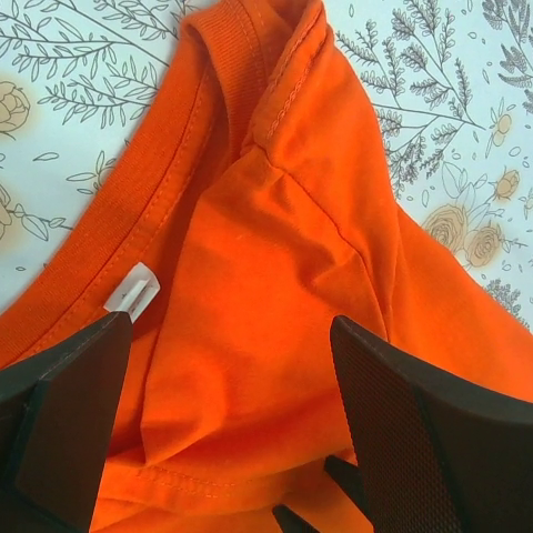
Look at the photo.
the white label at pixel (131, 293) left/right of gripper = Left
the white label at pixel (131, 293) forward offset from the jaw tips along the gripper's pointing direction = 2.2 centimeters
